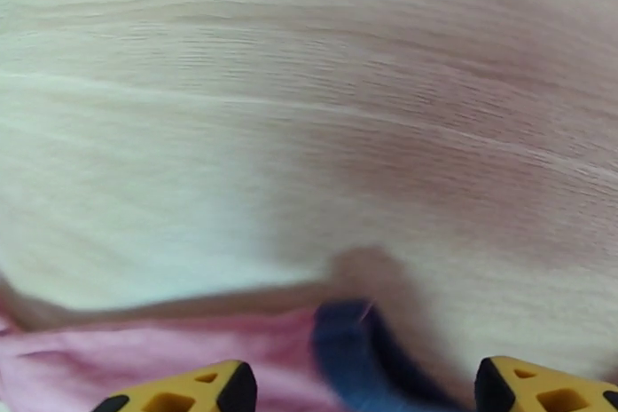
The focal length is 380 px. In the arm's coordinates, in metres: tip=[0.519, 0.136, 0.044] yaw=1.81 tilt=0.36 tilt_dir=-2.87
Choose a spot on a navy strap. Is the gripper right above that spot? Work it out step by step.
Navy strap: pixel (357, 360)
Where the gripper would land: (367, 330)
Gap right in the picture: about -0.003 m
Gap up in the picture: about -0.013 m
Picture right, in the arm's axes = (cos(yaw), sin(yaw)) = (cos(1.81), sin(1.81)) = (-0.237, 0.972)
Picture up, in the arm's axes = (-sin(yaw), cos(yaw)) = (-0.972, -0.237)
Move = gap right * picture right + gap up * picture up = -0.003 * (-0.237, 0.972) + (-0.013) * (-0.972, -0.237) = (0.013, 0.000) m
Goal = tip + move = (0.519, 0.136) + (0.013, 0.000) = (0.532, 0.136) m
Length of the move = sqrt(0.013^2 + 0.000^2) = 0.013 m
Lined up (within 0.02 m)? 0.013 < 0.02, so yes
